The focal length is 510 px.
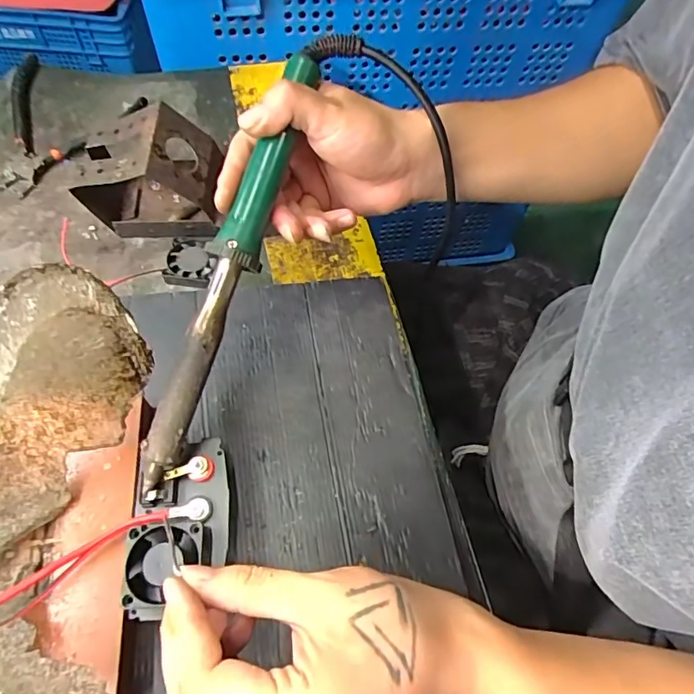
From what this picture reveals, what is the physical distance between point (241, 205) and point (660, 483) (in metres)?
0.260

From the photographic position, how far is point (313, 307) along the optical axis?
39.4 centimetres

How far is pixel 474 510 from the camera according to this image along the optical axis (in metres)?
0.490

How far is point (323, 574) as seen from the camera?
0.747ft

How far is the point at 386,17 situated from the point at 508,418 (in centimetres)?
44.0

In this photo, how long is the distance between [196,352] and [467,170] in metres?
0.207

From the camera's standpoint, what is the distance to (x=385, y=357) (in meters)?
0.378

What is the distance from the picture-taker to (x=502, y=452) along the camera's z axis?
432mm

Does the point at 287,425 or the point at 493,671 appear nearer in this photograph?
the point at 493,671

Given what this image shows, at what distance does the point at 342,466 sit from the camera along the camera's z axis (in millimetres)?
338

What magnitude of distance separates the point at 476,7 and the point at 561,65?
0.499 feet

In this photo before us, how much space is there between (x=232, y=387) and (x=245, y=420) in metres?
0.027

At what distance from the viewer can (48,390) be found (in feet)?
0.887

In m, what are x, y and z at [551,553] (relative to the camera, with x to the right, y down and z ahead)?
(0.152, 0.154, 0.380)

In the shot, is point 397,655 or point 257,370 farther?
point 257,370

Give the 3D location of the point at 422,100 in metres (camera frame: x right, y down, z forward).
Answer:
(0.046, -0.149, 0.310)

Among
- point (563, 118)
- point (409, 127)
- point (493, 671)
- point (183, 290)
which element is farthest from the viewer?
point (183, 290)

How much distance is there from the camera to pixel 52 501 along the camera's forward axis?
28.8cm

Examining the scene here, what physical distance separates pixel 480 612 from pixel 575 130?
30.6 centimetres

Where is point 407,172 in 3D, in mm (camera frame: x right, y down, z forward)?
(38, -109, 320)

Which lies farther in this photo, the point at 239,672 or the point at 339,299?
the point at 339,299

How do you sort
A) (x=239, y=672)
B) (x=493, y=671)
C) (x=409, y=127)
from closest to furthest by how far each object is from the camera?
(x=239, y=672), (x=493, y=671), (x=409, y=127)

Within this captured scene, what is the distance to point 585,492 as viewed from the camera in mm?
309
